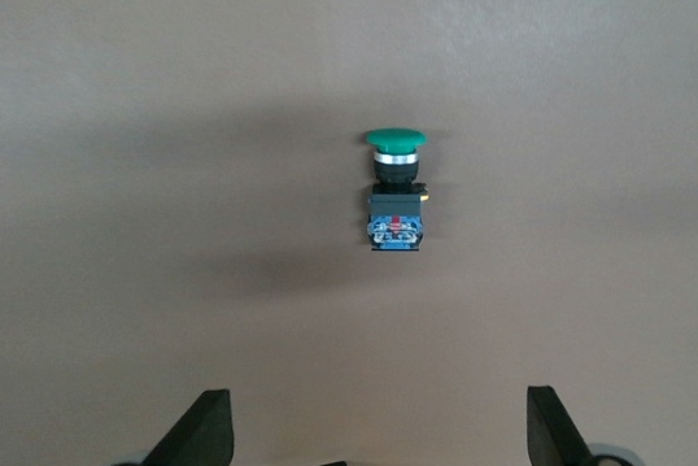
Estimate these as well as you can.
Input: Say the move that gets the fingers lined up with the green-capped button located at (x=393, y=140). Round it. Use a full sentence.
Output: The alignment correction needed for the green-capped button located at (x=393, y=140) in the gripper frame is 0 inches to the right and 3 inches up.
Input: if the hand moves 3 inches straight ahead, does it still fall short of the green-capped button located at (x=393, y=140)
Output: Yes.
